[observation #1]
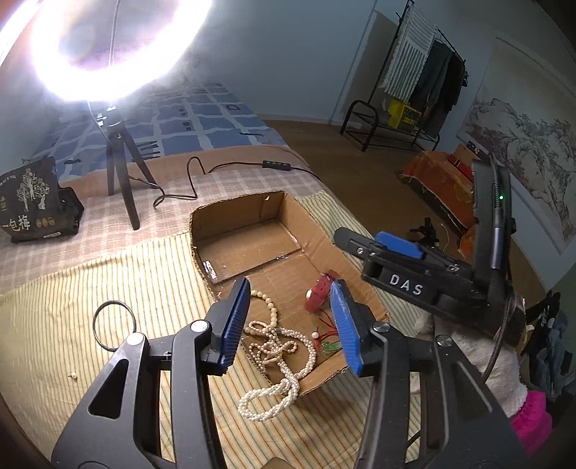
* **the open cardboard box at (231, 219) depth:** 0.335 meters
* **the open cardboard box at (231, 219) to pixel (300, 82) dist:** 1.710 meters
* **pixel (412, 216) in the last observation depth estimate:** 1.226 meters
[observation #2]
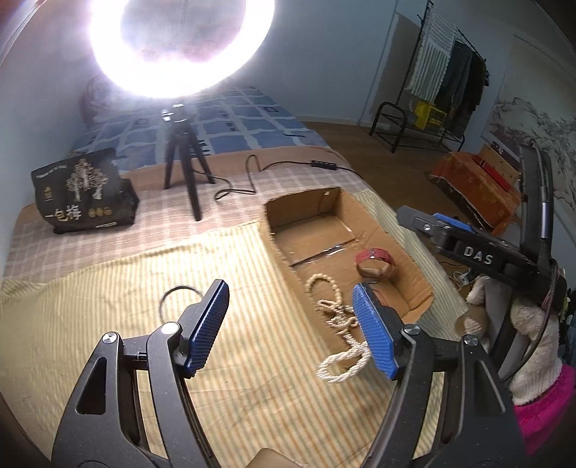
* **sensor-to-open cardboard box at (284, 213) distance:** 0.368 meters
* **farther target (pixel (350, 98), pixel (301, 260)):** Pixel (350, 98)
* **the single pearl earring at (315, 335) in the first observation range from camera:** 0.259 meters
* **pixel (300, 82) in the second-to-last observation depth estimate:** 1.554 meters
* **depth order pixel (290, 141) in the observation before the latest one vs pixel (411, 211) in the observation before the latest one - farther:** Pixel (290, 141) in the observation before the latest one
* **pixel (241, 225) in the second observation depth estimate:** 0.378 meters
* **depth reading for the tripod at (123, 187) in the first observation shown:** 0.282 meters
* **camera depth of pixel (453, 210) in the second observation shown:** 1.253 meters
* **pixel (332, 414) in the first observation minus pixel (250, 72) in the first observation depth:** -1.115 meters
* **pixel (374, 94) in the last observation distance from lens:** 1.763 meters
